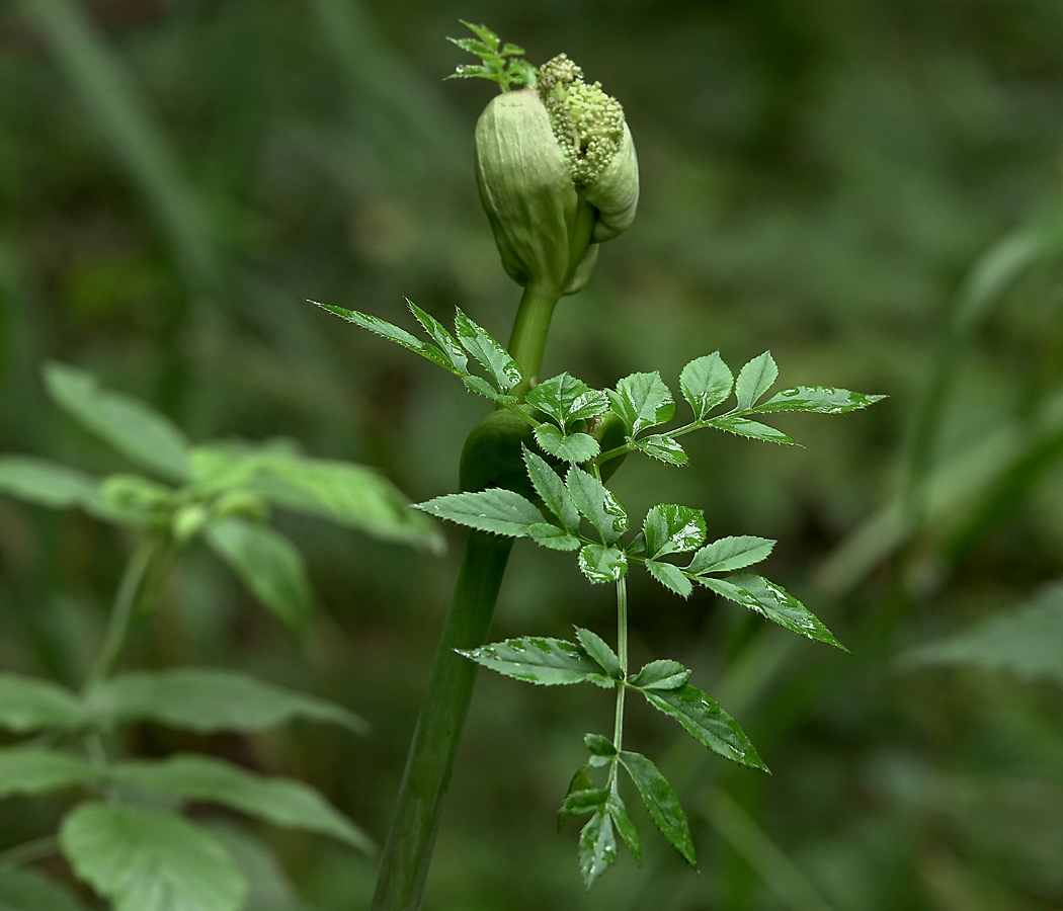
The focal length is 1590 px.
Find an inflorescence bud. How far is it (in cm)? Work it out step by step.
Position in the image: (555, 175)
Opposite edges: (553, 293), (559, 55)
Size in the image = √((559 - 553)² + (293 - 55)²) = 238 px
Real size ≈ 5.0 cm
Distance from the camera = focal length · real size / size in the image = 1590 · 5.0 / 238 = 33.4 cm
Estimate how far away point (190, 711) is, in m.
0.496
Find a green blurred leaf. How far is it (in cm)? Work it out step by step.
Position in the image: (208, 701)
Opposite edges: (88, 695), (364, 723)
Size in the image = √((364 - 88)² + (723 - 695)²) = 277 px
Real size ≈ 8.8 cm
Distance from the camera = focal length · real size / size in the image = 1590 · 8.8 / 277 = 50.5 cm
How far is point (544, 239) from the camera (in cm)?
33.7
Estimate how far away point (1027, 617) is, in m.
0.663
